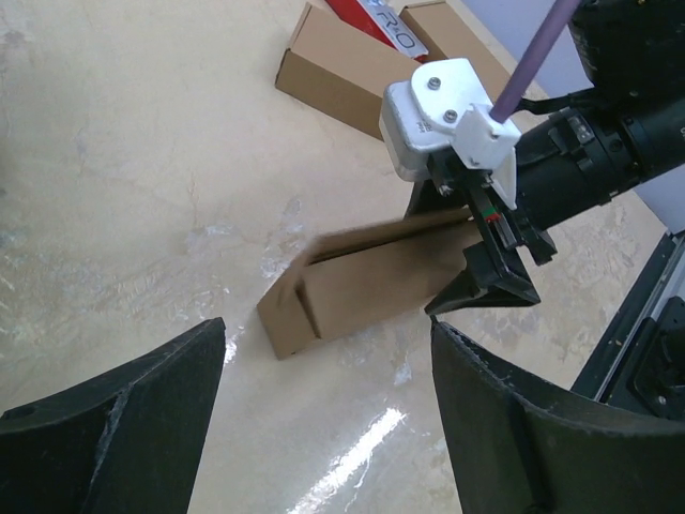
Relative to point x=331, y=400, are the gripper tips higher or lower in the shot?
In the shot, the gripper tips appear higher than point x=331, y=400.

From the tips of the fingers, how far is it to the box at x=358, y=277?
The distance from the fingertips to the box at x=358, y=277 is 13.9 cm.

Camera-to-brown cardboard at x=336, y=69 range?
The estimated depth of the brown cardboard at x=336, y=69 from the camera is 44.3 cm.

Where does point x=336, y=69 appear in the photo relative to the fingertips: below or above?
Point x=336, y=69 appears above the fingertips in the photo.

